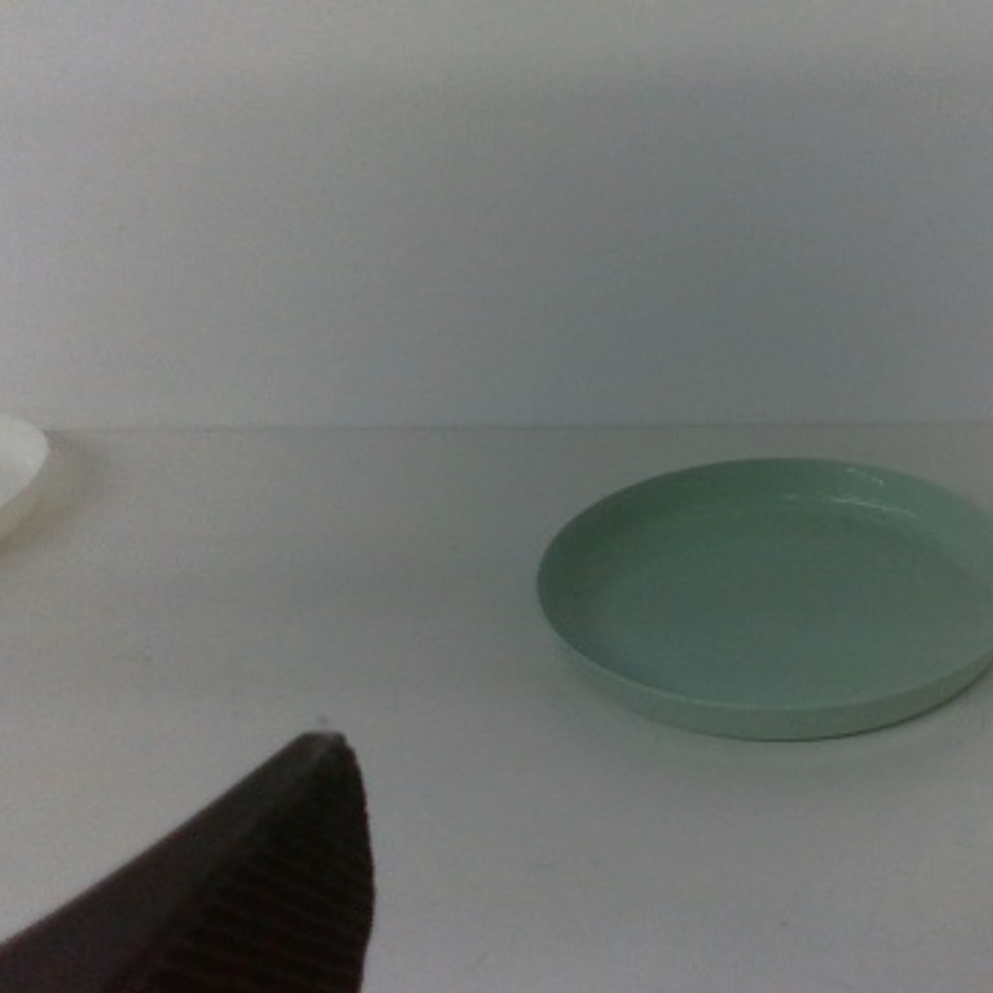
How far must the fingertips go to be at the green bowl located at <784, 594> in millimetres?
380 mm
